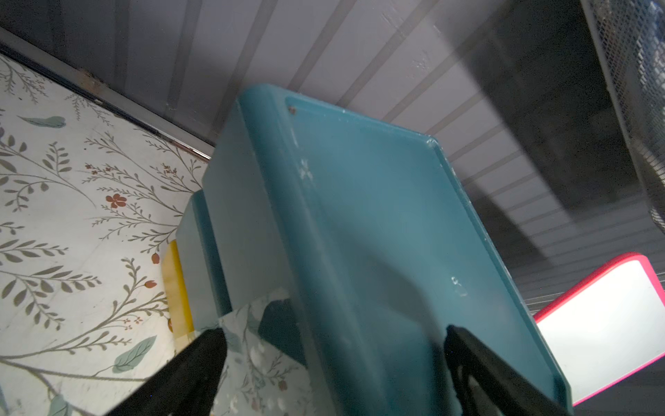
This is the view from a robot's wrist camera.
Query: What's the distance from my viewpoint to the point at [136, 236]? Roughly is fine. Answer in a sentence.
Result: That's 23 centimeters.
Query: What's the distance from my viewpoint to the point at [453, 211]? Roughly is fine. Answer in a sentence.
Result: That's 17 centimeters.
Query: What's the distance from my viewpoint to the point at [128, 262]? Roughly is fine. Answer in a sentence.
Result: That's 22 centimeters.
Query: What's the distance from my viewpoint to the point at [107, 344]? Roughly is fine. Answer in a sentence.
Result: That's 19 centimeters.
